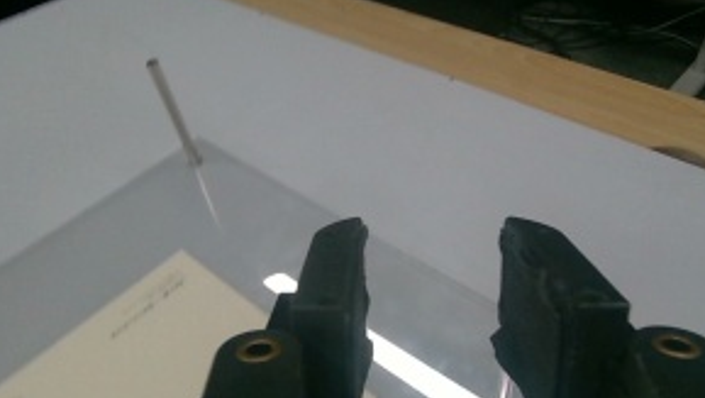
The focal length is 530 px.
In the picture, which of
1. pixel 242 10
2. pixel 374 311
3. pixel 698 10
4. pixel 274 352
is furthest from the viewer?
pixel 698 10

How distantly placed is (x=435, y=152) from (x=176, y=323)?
17.0 cm

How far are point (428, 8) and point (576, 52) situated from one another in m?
0.487

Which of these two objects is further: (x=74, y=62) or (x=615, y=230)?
(x=74, y=62)

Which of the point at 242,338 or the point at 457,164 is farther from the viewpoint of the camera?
the point at 457,164

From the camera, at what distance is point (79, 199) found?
1.041 feet

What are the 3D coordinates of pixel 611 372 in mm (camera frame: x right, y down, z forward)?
(36, 24, 70)

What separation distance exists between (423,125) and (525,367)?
26.3 cm

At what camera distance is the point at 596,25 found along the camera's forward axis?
5.681ft

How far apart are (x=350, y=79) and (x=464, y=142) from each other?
107mm

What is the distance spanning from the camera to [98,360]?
9.24 inches

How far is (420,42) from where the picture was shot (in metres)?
0.451

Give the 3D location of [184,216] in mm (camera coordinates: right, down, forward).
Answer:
(-92, 10, 297)

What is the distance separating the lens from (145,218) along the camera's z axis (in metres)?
0.299

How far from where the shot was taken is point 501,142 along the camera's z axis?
31.7 cm

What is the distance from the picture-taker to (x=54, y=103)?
0.395 metres

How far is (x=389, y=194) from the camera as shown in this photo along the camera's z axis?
0.293 metres

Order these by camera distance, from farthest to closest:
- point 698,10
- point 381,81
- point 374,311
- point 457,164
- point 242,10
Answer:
1. point 698,10
2. point 242,10
3. point 381,81
4. point 457,164
5. point 374,311

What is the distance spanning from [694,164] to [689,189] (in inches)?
1.96

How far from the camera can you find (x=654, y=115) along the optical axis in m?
0.351

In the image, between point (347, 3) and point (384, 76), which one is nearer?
point (384, 76)

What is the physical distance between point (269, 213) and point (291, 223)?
0.052 ft

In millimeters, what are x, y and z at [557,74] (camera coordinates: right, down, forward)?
(157, -95, 401)
